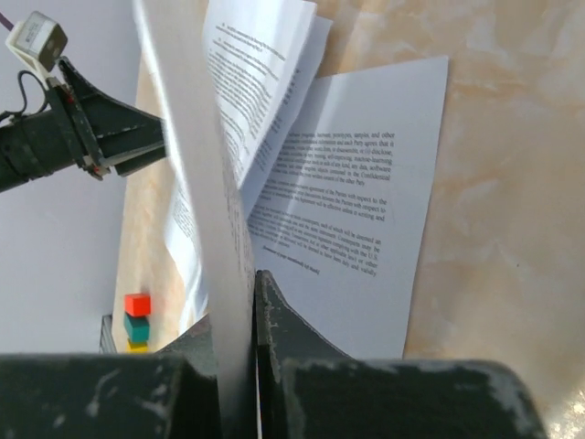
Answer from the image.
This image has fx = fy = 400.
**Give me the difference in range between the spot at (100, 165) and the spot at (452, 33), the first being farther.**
17.1 centimetres

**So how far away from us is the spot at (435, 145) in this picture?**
18.4 centimetres

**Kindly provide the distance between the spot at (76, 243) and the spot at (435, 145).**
73.0 centimetres

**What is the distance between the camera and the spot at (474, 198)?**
16.9 centimetres

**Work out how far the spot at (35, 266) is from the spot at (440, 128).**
76.8 centimetres

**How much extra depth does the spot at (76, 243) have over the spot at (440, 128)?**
54.6 centimetres

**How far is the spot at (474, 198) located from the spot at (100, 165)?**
31.1 centimetres

